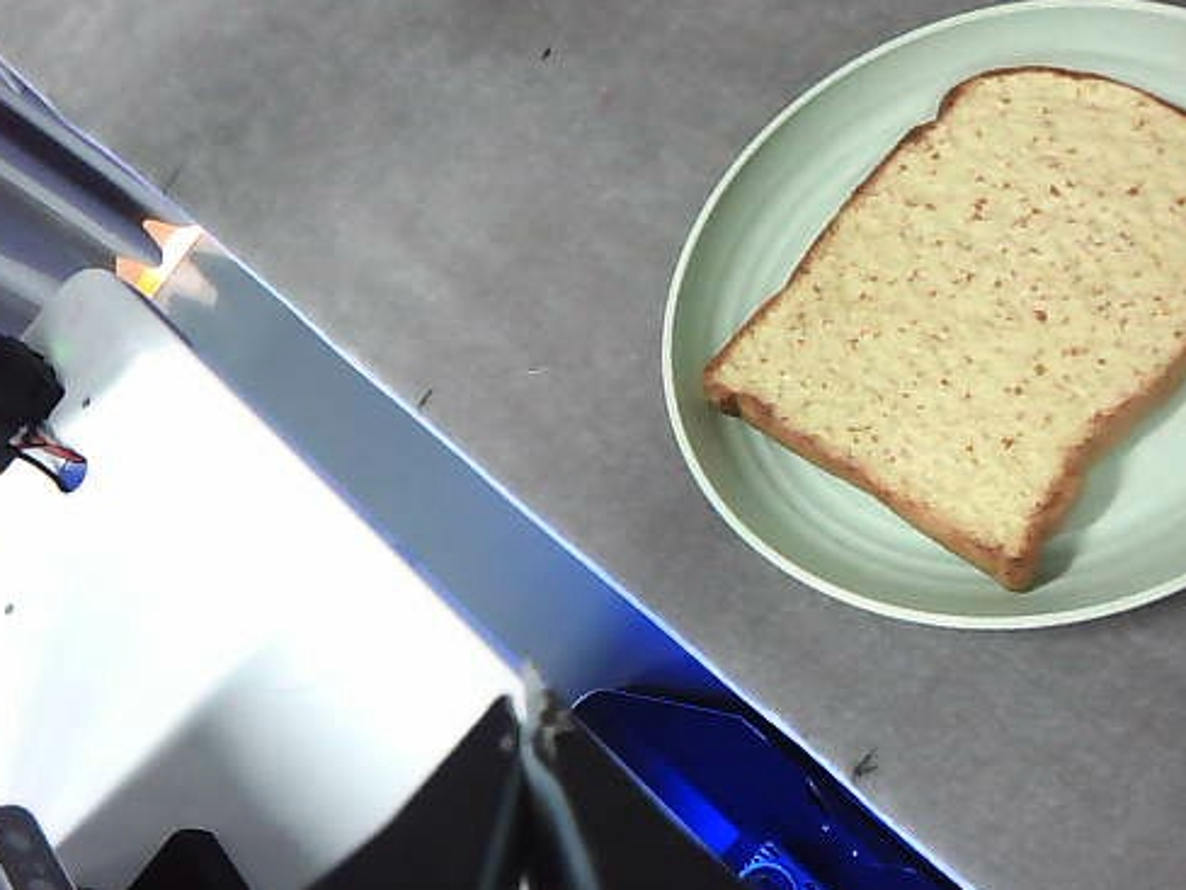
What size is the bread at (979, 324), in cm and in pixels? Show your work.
Actual size: about 14.2 cm
Edge pixels: (860, 487), (1147, 95)
Apparent size = sqrt((1147 - 860)^2 + (487 - 95)^2) = 486 px
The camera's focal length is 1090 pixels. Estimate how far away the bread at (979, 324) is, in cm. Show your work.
Depth = focal length * actual size / apparent size = 1090 * 14.2 / 486 = 31.8 cm
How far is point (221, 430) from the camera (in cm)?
48.9
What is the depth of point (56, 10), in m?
0.66
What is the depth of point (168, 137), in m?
0.57
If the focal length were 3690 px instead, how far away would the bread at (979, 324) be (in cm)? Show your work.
Depth = focal length * actual size / apparent size = 3690 * 14.2 / 486 = 107.8 cm
